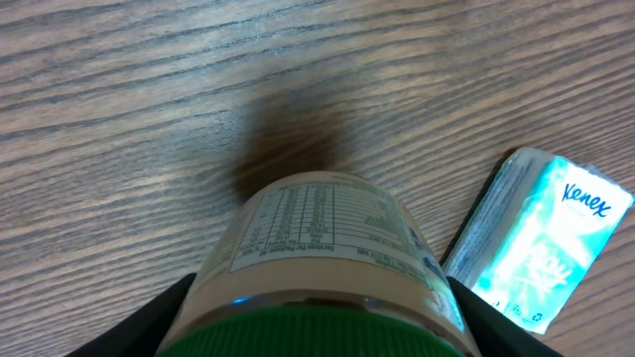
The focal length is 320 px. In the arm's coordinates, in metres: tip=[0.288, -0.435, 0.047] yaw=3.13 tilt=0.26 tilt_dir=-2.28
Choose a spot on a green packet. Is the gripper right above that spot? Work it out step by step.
Green packet: at (552, 208)
Where the gripper would land: (297, 227)
Offset right in the picture ≈ 0.100 m
Offset up in the picture ≈ 0.013 m
Picture right, in the arm's axes = (cos(yaw), sin(yaw)) = (cos(3.13), sin(3.13)) = (-1.000, 0.012)
Picture up, in the arm's axes = (-sin(yaw), cos(yaw)) = (-0.012, -1.000)
Move = offset right * picture right + offset up * picture up = 0.100 * (-1.000, 0.012) + 0.013 * (-0.012, -1.000) = (-0.100, -0.012) m
Target = tip + move = (0.288, -0.435) + (-0.100, -0.012) = (0.188, -0.447) m
Length of the move = sqrt((-0.100)^2 + (-0.012)^2) = 0.101 m
Lined up (within 0.02 m)? 0.101 >= 0.02, so no
